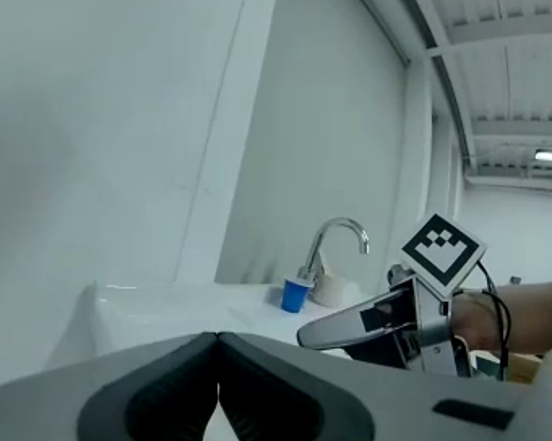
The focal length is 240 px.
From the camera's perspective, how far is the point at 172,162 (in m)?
0.411

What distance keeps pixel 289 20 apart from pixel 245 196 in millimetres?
708

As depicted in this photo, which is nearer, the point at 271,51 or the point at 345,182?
the point at 271,51

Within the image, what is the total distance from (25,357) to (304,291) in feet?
1.956

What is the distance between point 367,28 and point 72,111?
1679 millimetres

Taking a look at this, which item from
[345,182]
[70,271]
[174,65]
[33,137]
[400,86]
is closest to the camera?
[33,137]

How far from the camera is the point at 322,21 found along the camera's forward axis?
3.055 ft

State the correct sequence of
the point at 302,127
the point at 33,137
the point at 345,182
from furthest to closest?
the point at 345,182 → the point at 302,127 → the point at 33,137

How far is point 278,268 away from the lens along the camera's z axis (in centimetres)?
87.9

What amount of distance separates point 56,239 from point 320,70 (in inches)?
41.97

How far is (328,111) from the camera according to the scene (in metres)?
0.997

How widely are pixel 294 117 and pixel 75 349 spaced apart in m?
0.904

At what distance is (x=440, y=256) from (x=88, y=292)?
478 mm

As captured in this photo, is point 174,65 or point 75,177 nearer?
point 75,177

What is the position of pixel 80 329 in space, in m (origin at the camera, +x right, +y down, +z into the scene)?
(-0.327, 0.199, 0.316)

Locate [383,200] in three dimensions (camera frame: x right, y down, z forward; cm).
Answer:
(68.4, -12.4, 155.2)

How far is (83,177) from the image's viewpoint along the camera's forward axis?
303 millimetres

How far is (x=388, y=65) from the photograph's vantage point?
1.517m

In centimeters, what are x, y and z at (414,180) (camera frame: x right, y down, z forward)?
(102.1, -27.9, 174.9)

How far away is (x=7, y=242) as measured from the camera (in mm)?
225

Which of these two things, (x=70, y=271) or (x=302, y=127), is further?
(x=302, y=127)

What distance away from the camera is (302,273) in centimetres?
66.5

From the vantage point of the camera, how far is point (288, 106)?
0.810 metres
